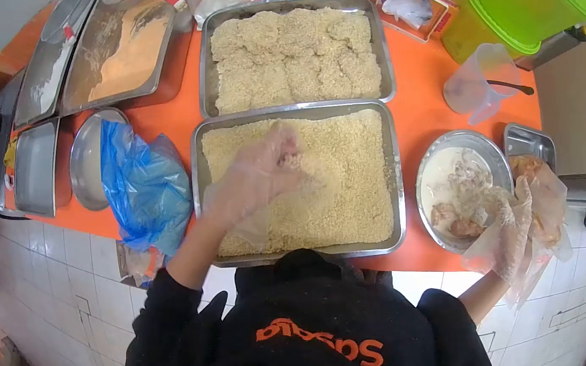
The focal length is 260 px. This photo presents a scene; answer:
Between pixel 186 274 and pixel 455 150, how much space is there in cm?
52.2

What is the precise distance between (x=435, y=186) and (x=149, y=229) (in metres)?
0.548

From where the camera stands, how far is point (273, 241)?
472mm

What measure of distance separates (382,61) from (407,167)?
234 millimetres

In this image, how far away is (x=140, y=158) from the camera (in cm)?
40.9

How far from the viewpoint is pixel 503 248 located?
296mm

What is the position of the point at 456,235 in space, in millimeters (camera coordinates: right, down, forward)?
(329, 99, 443)

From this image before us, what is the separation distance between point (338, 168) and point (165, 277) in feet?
1.162

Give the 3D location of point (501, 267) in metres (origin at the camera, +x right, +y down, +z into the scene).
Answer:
(0.316, 0.120, 0.286)

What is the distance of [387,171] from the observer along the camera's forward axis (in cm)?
46.2

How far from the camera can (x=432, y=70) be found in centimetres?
49.4

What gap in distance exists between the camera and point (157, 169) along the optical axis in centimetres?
43.0

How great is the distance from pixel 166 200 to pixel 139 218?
0.074 metres

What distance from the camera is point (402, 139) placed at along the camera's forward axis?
1.713ft

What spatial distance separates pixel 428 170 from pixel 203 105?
1.511 ft

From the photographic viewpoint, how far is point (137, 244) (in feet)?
1.291

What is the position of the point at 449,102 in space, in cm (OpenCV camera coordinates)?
(32.9, -18.0, 46.6)

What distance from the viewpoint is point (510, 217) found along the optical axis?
0.298m
